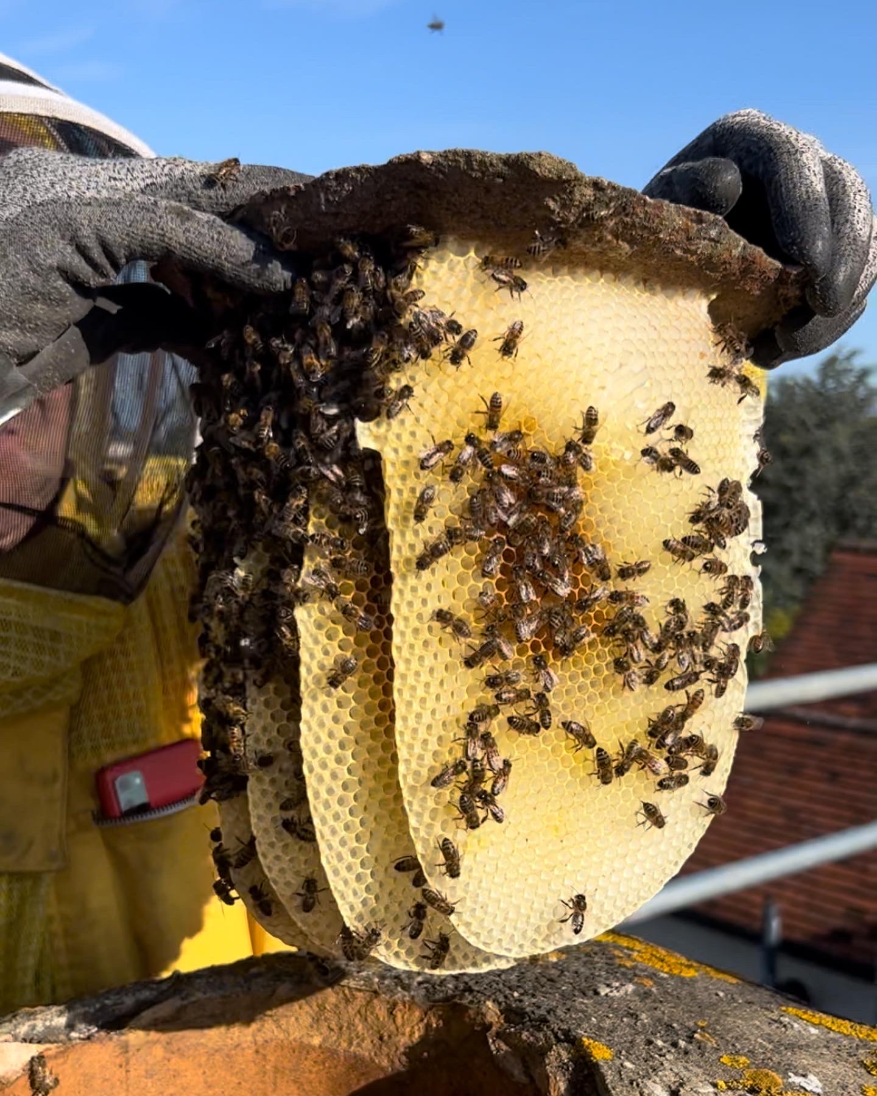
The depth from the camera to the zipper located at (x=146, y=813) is 36 inches.
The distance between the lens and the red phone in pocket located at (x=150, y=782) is 36 inches.
